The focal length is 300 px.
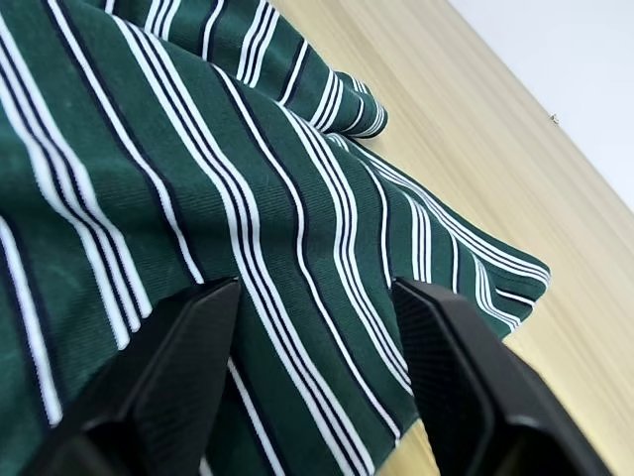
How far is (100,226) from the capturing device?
8.2 centimetres

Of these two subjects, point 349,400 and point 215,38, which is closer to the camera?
point 349,400

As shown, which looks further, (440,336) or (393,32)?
(393,32)

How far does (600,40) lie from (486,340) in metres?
0.723

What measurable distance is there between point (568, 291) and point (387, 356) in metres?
0.203

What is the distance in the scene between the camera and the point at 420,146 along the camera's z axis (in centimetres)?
23.2

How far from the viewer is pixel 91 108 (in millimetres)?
90

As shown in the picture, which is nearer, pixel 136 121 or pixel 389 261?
pixel 136 121

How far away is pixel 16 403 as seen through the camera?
0.063 m

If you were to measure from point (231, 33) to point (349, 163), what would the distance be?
0.288 feet

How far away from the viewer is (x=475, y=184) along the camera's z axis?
0.812ft

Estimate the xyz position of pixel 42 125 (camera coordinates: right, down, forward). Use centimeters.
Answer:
(-7.6, -3.7, 8.3)

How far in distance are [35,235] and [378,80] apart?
0.257 metres

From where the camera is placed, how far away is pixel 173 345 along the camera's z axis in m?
0.062

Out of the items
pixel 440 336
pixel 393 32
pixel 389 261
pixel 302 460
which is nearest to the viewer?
pixel 440 336

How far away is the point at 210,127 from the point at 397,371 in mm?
113

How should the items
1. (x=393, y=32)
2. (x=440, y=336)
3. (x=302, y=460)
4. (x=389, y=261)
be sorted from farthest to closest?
(x=393, y=32) > (x=389, y=261) > (x=302, y=460) > (x=440, y=336)

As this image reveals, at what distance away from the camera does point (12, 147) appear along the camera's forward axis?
0.245 feet

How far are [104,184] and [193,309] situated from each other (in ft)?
0.142

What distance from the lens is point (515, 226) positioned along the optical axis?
245mm

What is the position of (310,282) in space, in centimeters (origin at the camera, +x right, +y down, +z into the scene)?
(-0.2, 1.0, 11.4)

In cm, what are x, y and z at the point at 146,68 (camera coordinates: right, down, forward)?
(-5.7, -6.3, 10.1)

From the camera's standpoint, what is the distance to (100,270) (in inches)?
3.17
